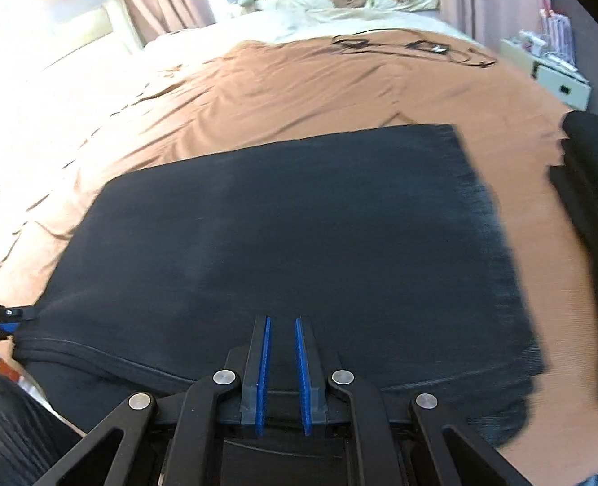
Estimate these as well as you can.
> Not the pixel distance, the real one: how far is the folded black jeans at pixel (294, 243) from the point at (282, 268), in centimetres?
2.2cm
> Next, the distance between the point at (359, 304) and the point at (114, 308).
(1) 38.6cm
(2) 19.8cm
2
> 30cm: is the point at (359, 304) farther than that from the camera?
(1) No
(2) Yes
1
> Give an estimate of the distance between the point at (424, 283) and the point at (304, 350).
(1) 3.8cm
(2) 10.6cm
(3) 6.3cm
2
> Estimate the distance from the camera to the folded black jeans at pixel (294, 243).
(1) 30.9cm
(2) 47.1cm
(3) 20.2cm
3
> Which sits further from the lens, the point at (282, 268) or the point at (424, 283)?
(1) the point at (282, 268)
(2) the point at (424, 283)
1
